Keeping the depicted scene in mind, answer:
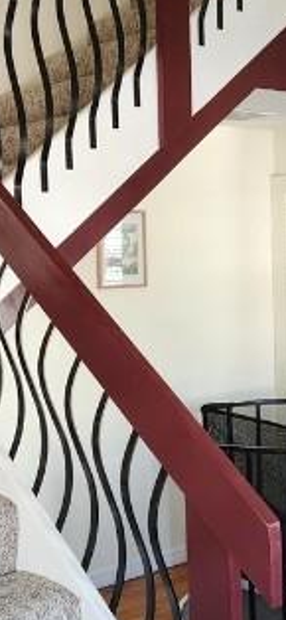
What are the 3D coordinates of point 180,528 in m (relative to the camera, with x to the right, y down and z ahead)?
(0.20, 1.18, 5.36)

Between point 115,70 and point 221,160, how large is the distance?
1.99 meters

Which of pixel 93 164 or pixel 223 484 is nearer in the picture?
pixel 223 484

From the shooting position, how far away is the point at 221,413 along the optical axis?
4974 millimetres

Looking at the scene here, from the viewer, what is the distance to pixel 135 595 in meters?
4.95

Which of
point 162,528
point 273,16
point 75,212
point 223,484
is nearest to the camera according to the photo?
point 223,484

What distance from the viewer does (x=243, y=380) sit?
5699mm

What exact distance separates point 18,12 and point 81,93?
1.09 metres

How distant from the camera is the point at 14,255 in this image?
2277mm

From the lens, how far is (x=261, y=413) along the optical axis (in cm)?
566

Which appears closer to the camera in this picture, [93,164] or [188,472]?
[188,472]

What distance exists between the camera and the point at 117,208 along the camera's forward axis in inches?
128

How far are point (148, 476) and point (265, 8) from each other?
2.51m

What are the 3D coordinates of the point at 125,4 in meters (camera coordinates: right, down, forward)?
(-0.08, -1.43, 4.81)

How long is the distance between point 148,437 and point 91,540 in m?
0.36

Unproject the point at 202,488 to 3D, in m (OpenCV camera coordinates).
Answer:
(0.11, 0.34, 1.90)

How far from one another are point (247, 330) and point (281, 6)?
2322mm

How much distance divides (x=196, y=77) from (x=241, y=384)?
258cm

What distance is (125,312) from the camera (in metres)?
5.10

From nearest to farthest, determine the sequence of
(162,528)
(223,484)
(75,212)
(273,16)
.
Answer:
(223,484) < (75,212) < (273,16) < (162,528)

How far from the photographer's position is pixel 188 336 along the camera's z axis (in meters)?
5.39

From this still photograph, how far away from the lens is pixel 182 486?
193cm

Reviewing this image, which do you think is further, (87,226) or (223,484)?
(87,226)
